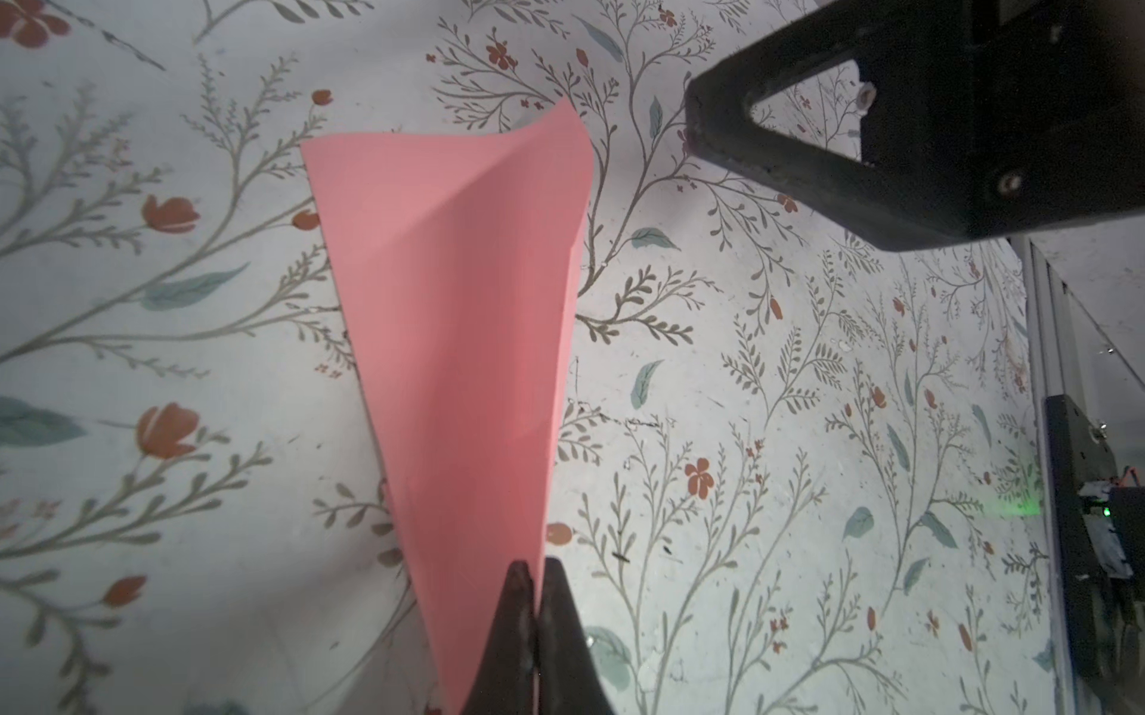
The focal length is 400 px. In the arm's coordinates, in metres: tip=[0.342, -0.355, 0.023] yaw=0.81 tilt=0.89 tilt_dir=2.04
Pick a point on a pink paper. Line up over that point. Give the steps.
Pink paper: at (451, 217)
Going straight down, the gripper lands at: (505, 573)
Gap right in the picture ≈ -0.022 m
Gap up in the picture ≈ 0.105 m
Picture right, in the arm's axes = (cos(yaw), sin(yaw)) = (cos(0.81), sin(0.81)) = (0.689, 0.724)
Picture up, in the arm's axes = (-sin(yaw), cos(yaw)) = (-0.724, 0.689)
Move = gap right × picture right + gap up × picture up = -0.022 × (0.689, 0.724) + 0.105 × (-0.724, 0.689) = (-0.091, 0.056) m
New position = tip + move = (0.342, -0.355) + (-0.091, 0.056) = (0.251, -0.299) m
Length of the move = √((-0.091)² + 0.056²) = 0.107 m
Lined up already (within 0.02 m)? 0.107 ≥ 0.02, so no
